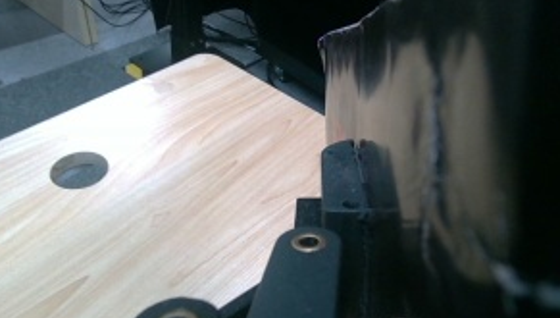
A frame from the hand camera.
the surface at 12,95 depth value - 138 centimetres
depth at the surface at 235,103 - 53 centimetres
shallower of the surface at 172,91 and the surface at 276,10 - The surface at 172,91
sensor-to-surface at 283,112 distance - 52 centimetres
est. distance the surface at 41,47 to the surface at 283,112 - 140 centimetres
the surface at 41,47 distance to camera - 158 centimetres
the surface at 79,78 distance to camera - 148 centimetres
